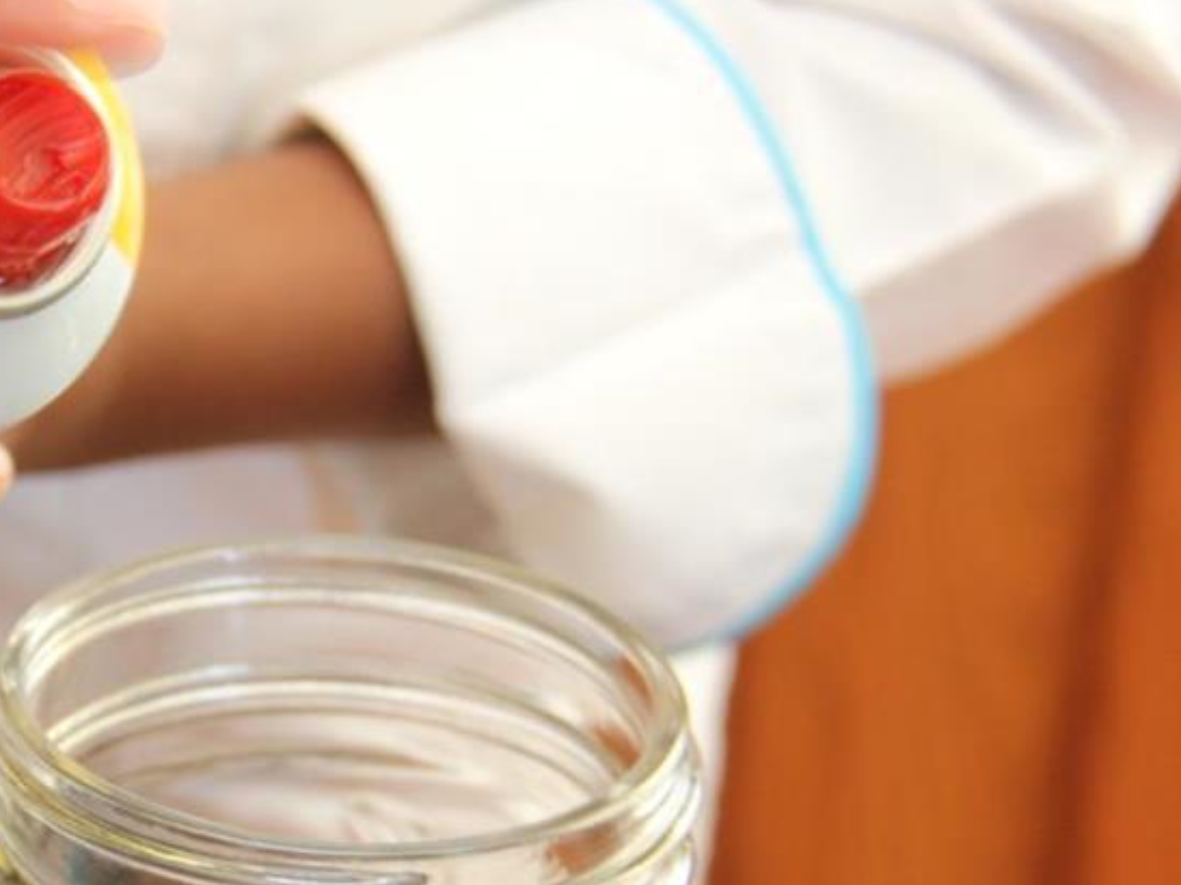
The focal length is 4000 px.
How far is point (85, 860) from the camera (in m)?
0.50
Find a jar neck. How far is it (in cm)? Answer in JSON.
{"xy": [333, 778], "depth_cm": 58.9}
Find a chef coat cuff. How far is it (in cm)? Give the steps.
Position in the image: (620, 298)
Edges: (486, 20), (771, 611)
Size in pixels = √((771 − 486)² + (611 − 20)²) = 656 px
Physical size ≈ 11.2 cm
Distance from the camera = focal length × physical size / size in pixels = 4000 × 11.2 / 656 = 68.3 cm
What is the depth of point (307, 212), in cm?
67.5
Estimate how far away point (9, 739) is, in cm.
50.7
